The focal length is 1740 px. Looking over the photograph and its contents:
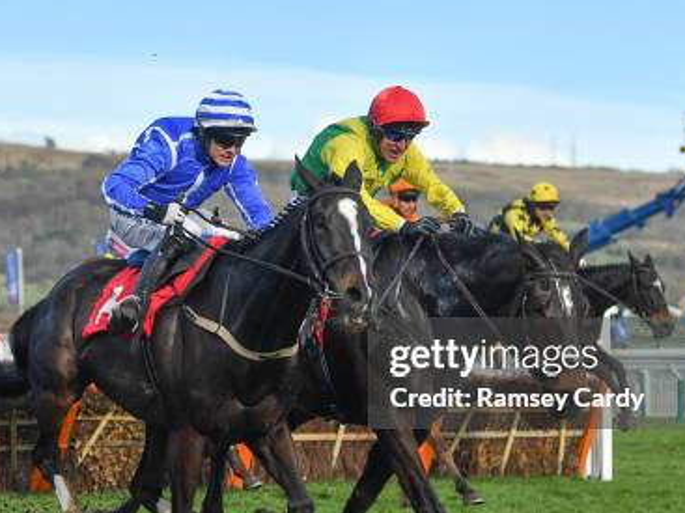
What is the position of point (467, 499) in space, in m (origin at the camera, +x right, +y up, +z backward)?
(0.94, -1.83, -13.23)

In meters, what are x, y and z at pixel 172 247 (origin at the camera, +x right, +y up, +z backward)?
(-0.87, 0.05, -8.88)

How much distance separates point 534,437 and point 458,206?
21.2 feet

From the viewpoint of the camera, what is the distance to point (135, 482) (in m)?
9.74

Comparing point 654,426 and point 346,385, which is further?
point 654,426

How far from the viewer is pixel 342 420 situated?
30.2 ft

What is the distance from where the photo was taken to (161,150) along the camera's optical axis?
9.23m

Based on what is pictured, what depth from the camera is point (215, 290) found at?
836 centimetres

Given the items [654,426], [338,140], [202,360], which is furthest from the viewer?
[654,426]

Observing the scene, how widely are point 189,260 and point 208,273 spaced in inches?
12.3

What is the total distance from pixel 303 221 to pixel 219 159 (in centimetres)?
154

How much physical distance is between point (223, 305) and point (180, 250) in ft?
2.41

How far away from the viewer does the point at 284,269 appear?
7.95 metres

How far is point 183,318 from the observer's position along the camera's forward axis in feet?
27.7

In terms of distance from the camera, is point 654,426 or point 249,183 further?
point 654,426

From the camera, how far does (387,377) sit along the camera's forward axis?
869 centimetres

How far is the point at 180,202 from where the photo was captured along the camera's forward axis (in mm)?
9452

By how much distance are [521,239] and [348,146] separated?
3.93 ft

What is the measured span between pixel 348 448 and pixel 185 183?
689 centimetres

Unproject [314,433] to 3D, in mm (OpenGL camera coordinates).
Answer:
(-252, -1592, -15657)

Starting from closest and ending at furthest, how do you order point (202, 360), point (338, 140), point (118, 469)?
point (202, 360), point (338, 140), point (118, 469)

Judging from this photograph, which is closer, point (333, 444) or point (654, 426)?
point (333, 444)

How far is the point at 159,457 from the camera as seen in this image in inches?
374
